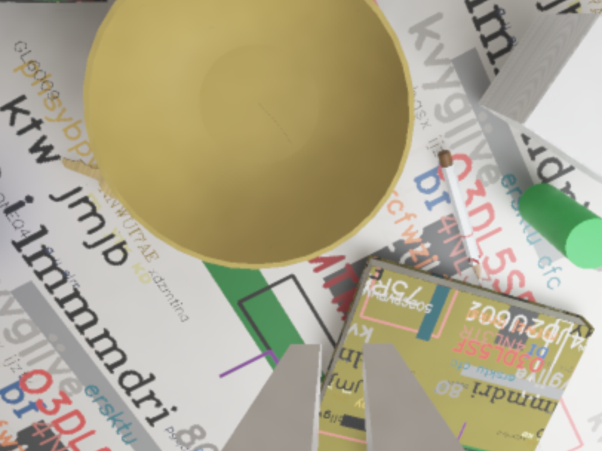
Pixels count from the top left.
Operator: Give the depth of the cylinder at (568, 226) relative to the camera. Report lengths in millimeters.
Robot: 306 millimeters.
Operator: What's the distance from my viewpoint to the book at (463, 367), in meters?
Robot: It's roughly 0.391 meters from the lens.
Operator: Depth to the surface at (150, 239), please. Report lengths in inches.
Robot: Around 15.1 inches.
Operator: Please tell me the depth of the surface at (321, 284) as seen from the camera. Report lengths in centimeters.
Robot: 39.2 centimeters or so.
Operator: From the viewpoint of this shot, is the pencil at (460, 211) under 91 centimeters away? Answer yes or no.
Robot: yes
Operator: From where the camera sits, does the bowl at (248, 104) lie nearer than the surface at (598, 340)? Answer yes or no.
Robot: yes
